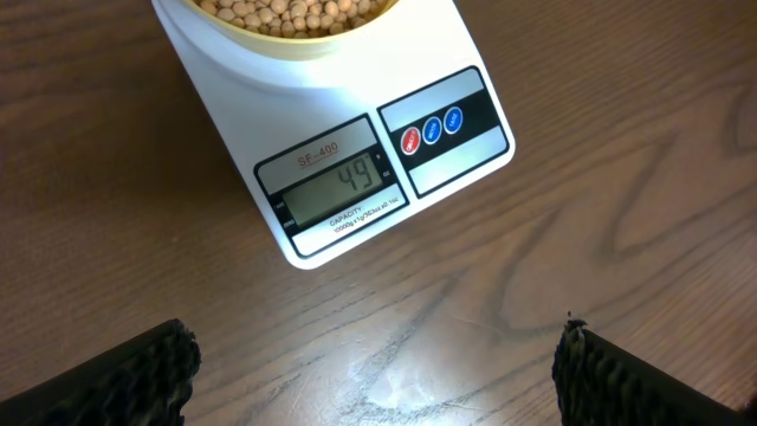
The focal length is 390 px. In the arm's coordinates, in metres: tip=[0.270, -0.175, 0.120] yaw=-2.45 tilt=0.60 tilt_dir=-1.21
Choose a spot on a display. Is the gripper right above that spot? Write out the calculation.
Display: at (329, 191)
Spot straight below the gripper: (330, 295)
Gap right in the image ≈ -0.004 m
Gap up in the image ≈ 0.056 m
Image right, in the arm's axes = (cos(yaw), sin(yaw)) = (cos(-2.45), sin(-2.45)) = (-0.770, -0.638)
Image up, in the arm's axes = (-sin(yaw), cos(yaw)) = (0.638, -0.770)
Move = gap right × image right + gap up × image up = -0.004 × (-0.770, -0.638) + 0.056 × (0.638, -0.770) = (0.039, -0.041) m
Goal = tip + move = (0.270, -0.175) + (0.039, -0.041) = (0.309, -0.216) m
Length of the move = √(0.039² + (-0.041)²) = 0.057 m
Lined up (within 0.02 m)? 0.057 ≥ 0.02, so no
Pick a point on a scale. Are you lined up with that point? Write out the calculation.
Scale: at (363, 129)
Spot straight below the gripper: (330, 295)
Gap right in the image ≈ 0.014 m
Gap up in the image ≈ 0.090 m
Image right, in the arm's axes = (cos(yaw), sin(yaw)) = (cos(-2.45), sin(-2.45)) = (-0.770, -0.638)
Image up, in the arm's axes = (-sin(yaw), cos(yaw)) = (0.638, -0.770)
Move = gap right × image right + gap up × image up = 0.014 × (-0.770, -0.638) + 0.090 × (0.638, -0.770) = (0.047, -0.078) m
Goal = tip + move = (0.270, -0.175) + (0.047, -0.078) = (0.317, -0.253) m
Length of the move = √(0.047² + (-0.078)²) = 0.091 m
Lined up (within 0.02 m)? 0.091 ≥ 0.02, so no
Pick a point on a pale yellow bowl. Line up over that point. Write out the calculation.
Pale yellow bowl: at (290, 49)
Spot straight below the gripper: (330, 295)
Gap right in the image ≈ -0.025 m
Gap up in the image ≈ 0.111 m
Image right, in the arm's axes = (cos(yaw), sin(yaw)) = (cos(-2.45), sin(-2.45)) = (-0.770, -0.638)
Image up, in the arm's axes = (-sin(yaw), cos(yaw)) = (0.638, -0.770)
Move = gap right × image right + gap up × image up = -0.025 × (-0.770, -0.638) + 0.111 × (0.638, -0.770) = (0.090, -0.070) m
Goal = tip + move = (0.270, -0.175) + (0.090, -0.070) = (0.360, -0.245) m
Length of the move = √(0.090² + (-0.070)²) = 0.114 m
Lined up already (within 0.02 m)? 0.114 ≥ 0.02, so no
